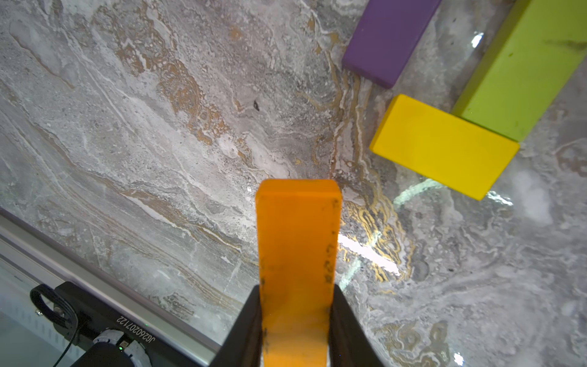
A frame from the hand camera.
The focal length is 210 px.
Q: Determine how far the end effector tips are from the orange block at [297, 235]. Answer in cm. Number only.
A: 4.1
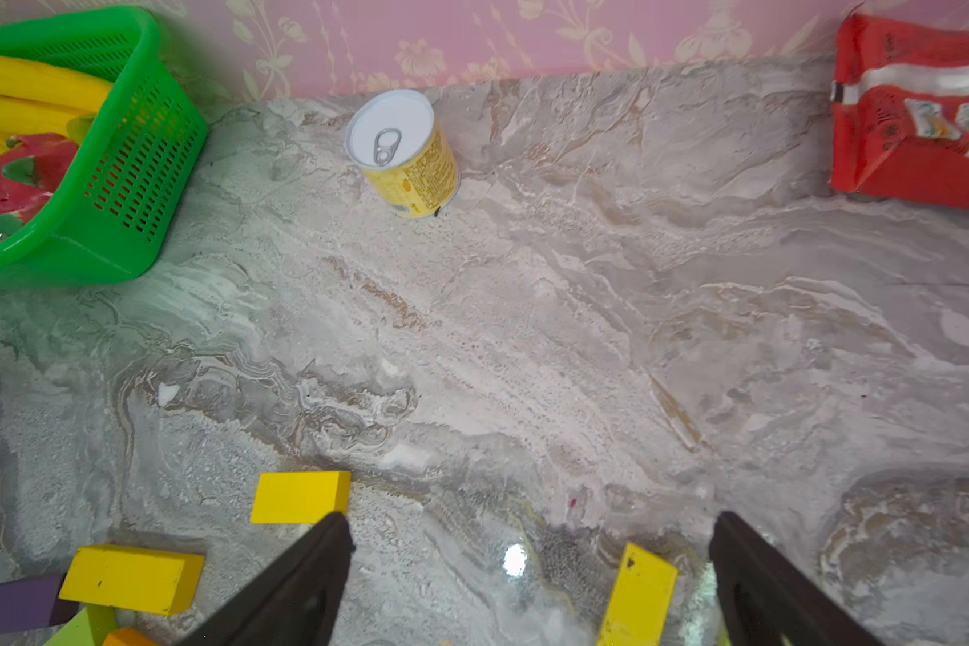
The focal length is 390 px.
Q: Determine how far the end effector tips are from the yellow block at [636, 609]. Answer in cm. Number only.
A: 16.0
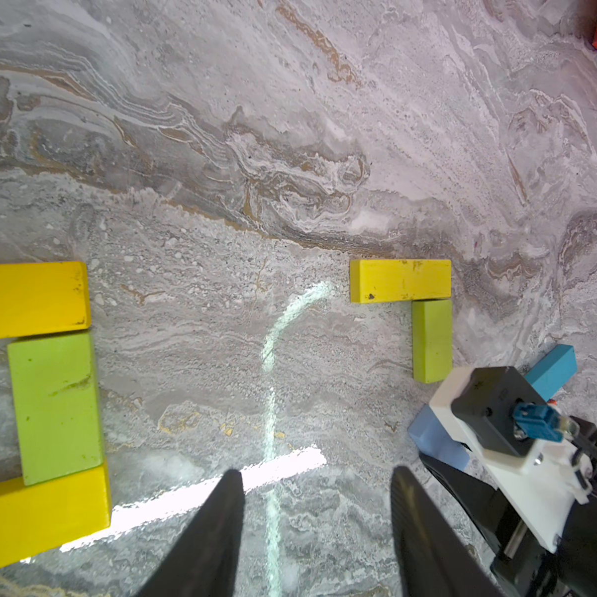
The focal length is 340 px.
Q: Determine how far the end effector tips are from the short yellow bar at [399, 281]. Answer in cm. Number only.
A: 17.2
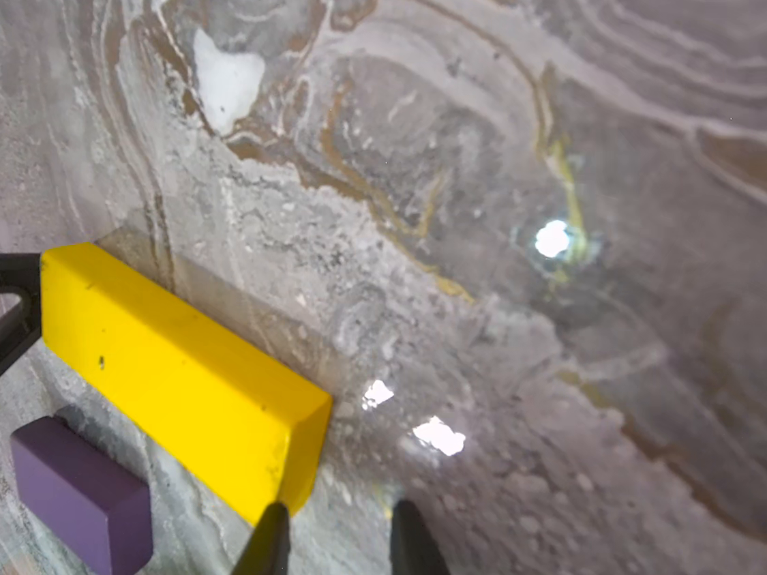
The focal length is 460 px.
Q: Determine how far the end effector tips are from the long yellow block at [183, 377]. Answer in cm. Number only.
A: 4.5
